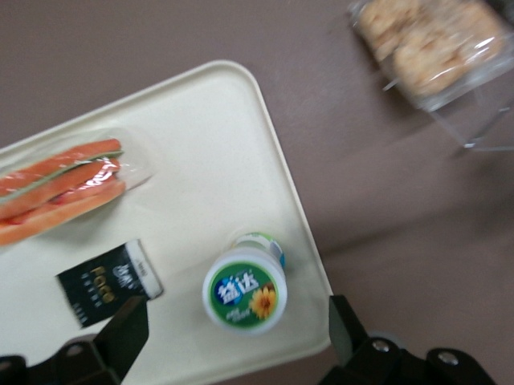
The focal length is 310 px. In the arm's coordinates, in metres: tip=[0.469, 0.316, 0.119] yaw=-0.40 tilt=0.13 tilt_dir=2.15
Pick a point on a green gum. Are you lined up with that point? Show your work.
Green gum: pixel (245, 289)
Going straight down, the gripper lands at: (249, 281)
Gap right in the image ≈ -0.003 m
Gap up in the image ≈ -0.004 m
Image right, in the arm's axes = (cos(yaw), sin(yaw)) = (cos(-0.40), sin(-0.40)) = (0.921, -0.389)
Image up, in the arm's axes = (-sin(yaw), cos(yaw)) = (0.389, 0.921)
Move = gap right × image right + gap up × image up = -0.003 × (0.921, -0.389) + (-0.004) × (0.389, 0.921) = (-0.004, -0.003) m
Goal = tip + move = (0.469, 0.316) + (-0.004, -0.003) = (0.465, 0.313) m
Length of the move = √((-0.004)² + (-0.003)²) = 0.005 m
Lined up (within 0.02 m)? 0.005 < 0.02, so yes
